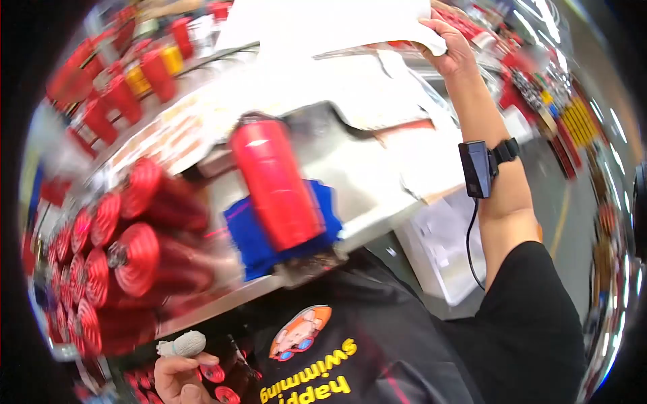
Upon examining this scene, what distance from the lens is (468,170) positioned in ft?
0.674

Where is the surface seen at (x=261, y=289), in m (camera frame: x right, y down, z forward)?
(-0.111, 0.118, 0.290)

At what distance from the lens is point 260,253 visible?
1.008 feet

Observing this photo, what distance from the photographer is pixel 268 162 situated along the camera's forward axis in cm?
24.9

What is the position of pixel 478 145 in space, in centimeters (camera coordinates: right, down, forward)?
(16.6, -7.7, 18.8)

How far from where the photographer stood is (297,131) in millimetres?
391

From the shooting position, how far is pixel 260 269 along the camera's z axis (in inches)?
11.77

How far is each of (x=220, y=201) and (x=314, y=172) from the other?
13.87 inches

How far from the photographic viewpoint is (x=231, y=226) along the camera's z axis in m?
0.324

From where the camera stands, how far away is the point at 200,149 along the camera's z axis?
0.302m

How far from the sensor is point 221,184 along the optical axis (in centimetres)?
33.9

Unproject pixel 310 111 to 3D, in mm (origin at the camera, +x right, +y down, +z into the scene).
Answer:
(-49, -206, 385)

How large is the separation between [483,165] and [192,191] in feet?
1.507

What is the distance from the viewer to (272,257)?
0.299 meters

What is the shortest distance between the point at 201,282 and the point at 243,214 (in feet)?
0.441
